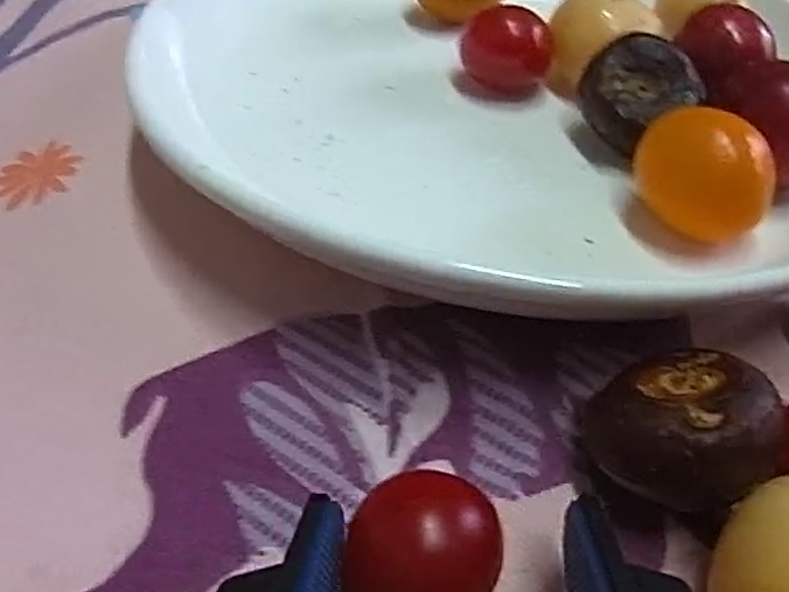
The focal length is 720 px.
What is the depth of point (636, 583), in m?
0.09
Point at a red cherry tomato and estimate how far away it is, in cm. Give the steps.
Location: (425, 531)
Opposite edges: (345, 542), (499, 572)
Size in pixels = √((499 − 345)² + (572 − 542)²) = 157 px
Real size ≈ 2.7 cm
Depth = focal length × real size ÷ size in pixels = 720 × 2.7 ÷ 157 = 12.4 cm
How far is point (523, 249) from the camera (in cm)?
18.1
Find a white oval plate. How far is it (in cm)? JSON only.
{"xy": [288, 84], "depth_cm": 22.7}
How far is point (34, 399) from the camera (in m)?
0.15
